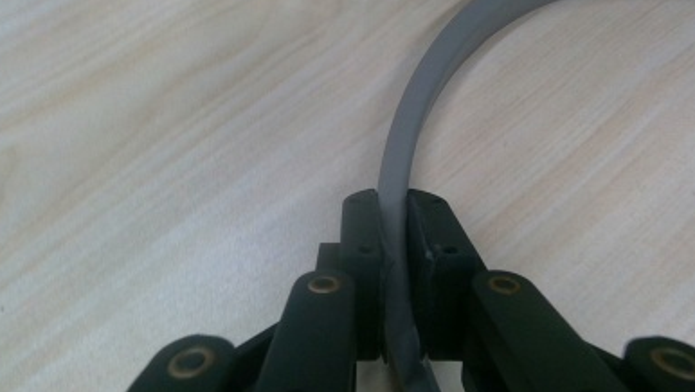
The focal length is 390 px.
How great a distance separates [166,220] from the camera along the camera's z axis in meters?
0.115

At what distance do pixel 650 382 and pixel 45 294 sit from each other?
137 millimetres

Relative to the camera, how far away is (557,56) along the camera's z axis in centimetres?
13.2

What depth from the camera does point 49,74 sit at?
12.8 centimetres

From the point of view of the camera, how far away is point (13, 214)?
0.376ft

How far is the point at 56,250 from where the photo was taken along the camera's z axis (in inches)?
4.40

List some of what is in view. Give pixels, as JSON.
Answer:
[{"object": "grey ring", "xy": [400, 164]}]

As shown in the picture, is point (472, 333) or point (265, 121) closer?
point (472, 333)

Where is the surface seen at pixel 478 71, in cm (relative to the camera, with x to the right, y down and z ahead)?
(4.4, -4.2, 13.0)

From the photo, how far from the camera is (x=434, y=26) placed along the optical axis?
13.5 cm

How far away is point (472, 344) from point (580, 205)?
0.070 metres

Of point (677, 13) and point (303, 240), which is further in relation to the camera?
point (677, 13)

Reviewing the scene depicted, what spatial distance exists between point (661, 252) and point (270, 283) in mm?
115

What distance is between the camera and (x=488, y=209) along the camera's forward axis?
0.116 metres

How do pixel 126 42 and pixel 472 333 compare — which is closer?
pixel 472 333

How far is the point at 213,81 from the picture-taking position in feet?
0.419

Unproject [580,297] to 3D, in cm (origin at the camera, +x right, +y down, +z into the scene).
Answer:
(6.7, 2.9, 10.9)

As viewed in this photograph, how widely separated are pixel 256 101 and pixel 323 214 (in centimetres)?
4.3
